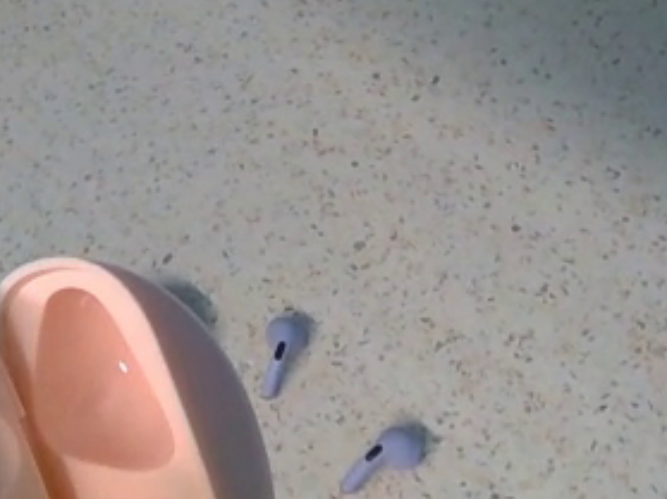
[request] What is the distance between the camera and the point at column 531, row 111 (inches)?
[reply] Around 15.8 inches.
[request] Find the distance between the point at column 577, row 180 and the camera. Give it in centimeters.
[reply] It's roughly 38.5 centimeters from the lens.
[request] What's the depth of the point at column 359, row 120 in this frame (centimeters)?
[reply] It's about 41.8 centimeters away.
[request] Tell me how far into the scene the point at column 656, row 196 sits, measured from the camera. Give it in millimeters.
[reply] About 376 millimeters from the camera.
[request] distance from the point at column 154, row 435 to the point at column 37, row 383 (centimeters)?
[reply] That's roughly 1.4 centimeters.
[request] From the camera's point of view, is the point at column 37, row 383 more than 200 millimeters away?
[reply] nope
